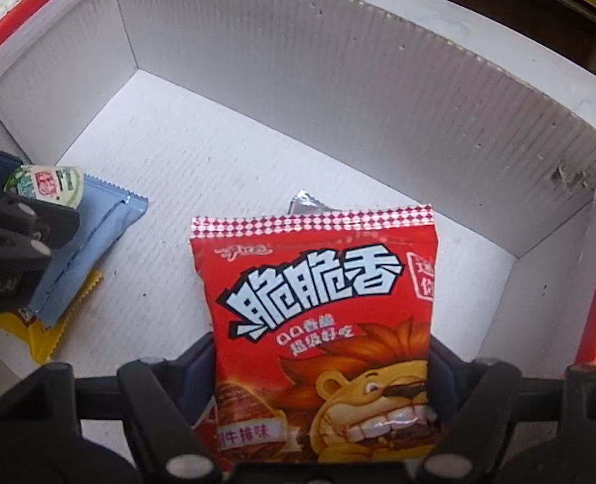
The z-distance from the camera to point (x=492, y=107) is 0.159m.
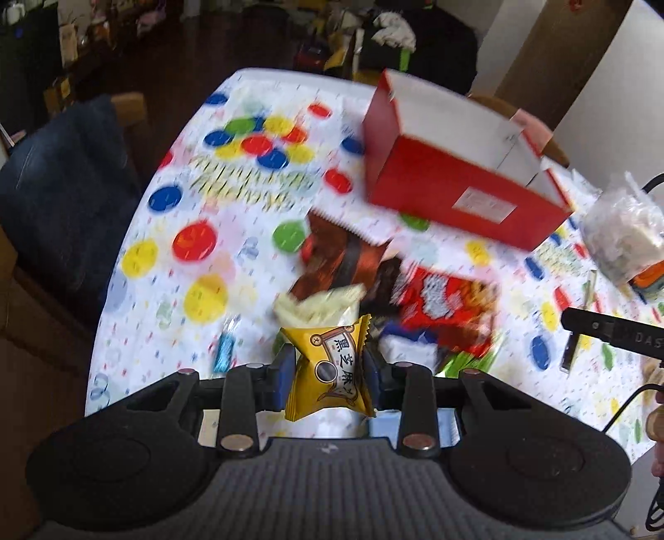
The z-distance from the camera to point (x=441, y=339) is 0.259m.
